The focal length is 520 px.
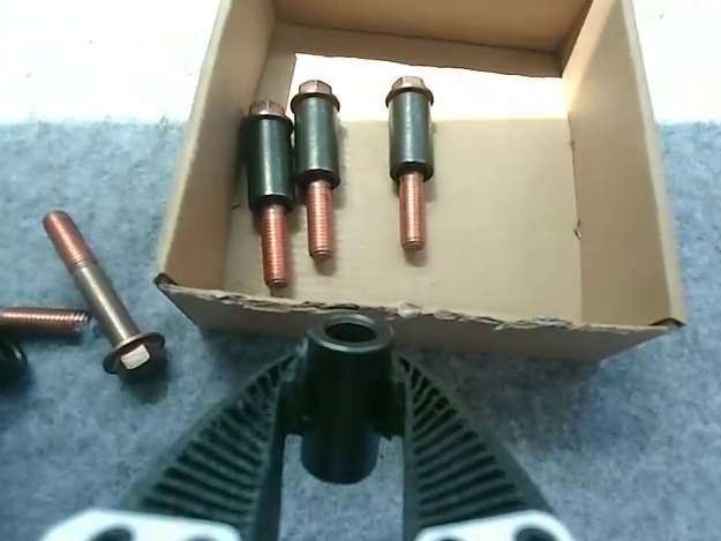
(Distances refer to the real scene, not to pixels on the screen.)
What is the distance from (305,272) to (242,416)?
105mm

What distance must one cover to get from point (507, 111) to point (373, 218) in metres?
0.084

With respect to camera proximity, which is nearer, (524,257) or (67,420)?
(67,420)

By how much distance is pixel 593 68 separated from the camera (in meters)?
0.216

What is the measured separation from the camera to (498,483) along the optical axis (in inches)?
3.36

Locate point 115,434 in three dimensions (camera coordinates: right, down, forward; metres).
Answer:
(-0.082, 0.055, 0.177)

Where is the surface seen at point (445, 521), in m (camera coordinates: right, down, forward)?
(0.013, 0.038, 0.079)

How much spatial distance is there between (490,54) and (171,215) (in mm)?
176

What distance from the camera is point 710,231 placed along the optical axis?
222 millimetres

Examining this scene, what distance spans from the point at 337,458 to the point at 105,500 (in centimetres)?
9.6

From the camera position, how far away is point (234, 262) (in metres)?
0.202

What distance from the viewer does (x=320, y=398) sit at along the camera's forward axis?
115 mm

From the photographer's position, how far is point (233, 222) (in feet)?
0.683

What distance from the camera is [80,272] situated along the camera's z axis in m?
0.190

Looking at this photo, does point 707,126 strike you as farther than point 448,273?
Yes

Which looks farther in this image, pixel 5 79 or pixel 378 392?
pixel 5 79

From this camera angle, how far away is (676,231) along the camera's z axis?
22.1 cm
